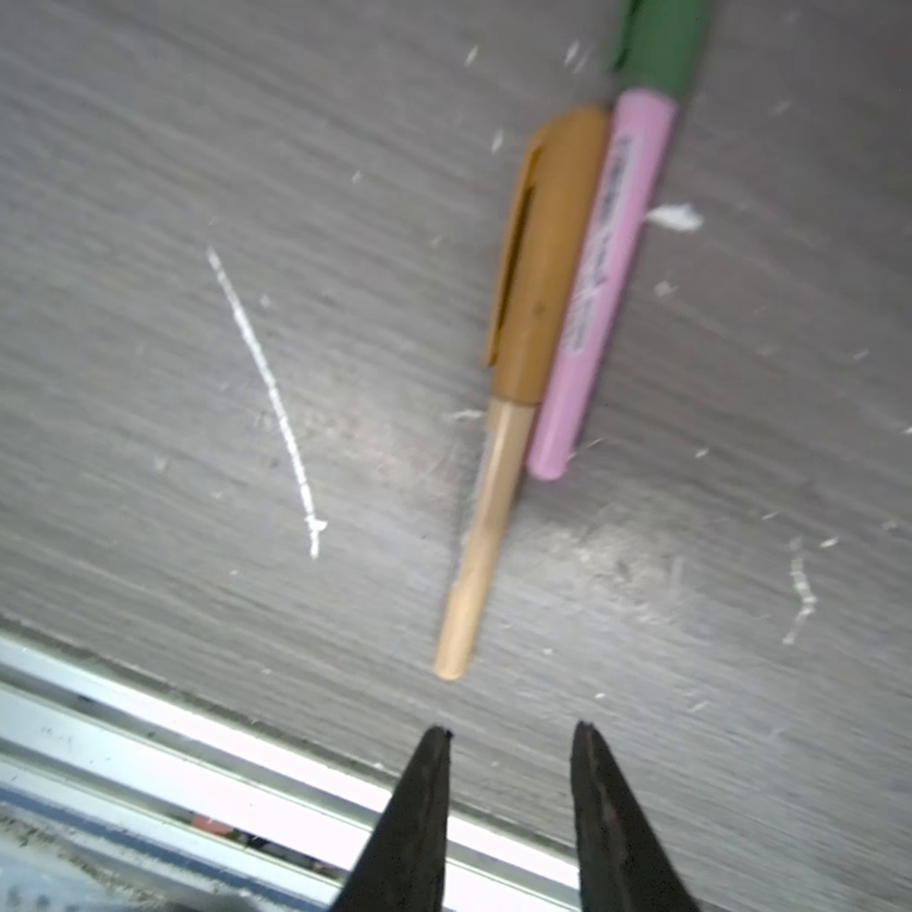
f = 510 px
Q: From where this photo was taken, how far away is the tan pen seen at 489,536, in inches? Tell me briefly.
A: Close to 5.2 inches.
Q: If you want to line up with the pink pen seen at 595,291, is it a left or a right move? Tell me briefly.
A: Right for the pink pen seen at 595,291.
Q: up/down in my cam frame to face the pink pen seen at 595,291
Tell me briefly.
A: The answer is up.
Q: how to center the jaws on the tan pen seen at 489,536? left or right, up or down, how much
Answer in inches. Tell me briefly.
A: Go 0.2 inches to the left and 0.4 inches up.
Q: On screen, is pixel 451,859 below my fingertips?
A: Yes.
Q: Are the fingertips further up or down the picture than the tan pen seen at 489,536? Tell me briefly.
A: In the picture, the fingertips appear further down.
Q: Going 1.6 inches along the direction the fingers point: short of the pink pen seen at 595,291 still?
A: yes
